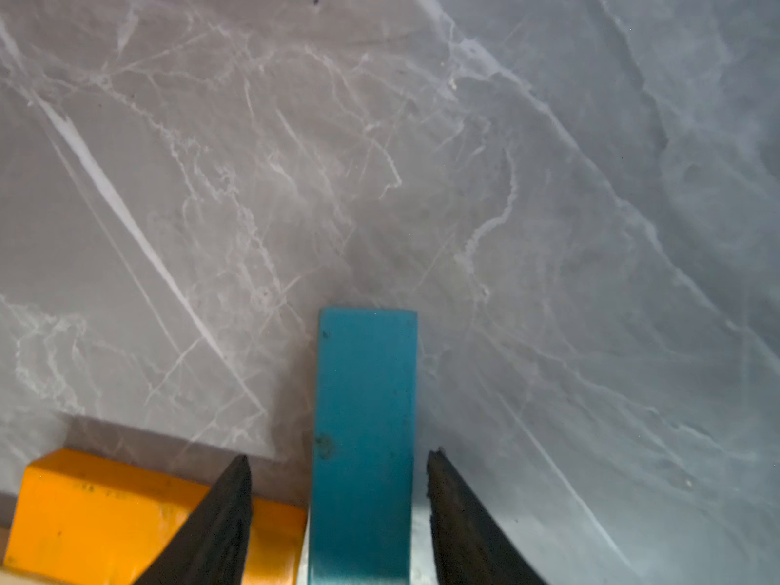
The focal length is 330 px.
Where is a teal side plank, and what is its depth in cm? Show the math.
Pixel: (365, 393)
Edges: (314, 445), (413, 449)
Apparent span = sqrt((413 - 314)^2 + (449 - 445)^2) = 99 px
True span: about 2.8 cm
Distance = focal length * true span / apparent span = 330 * 2.8 / 99 = 9.3 cm
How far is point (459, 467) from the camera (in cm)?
11.0
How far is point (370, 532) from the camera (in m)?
0.090
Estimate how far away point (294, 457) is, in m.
0.112
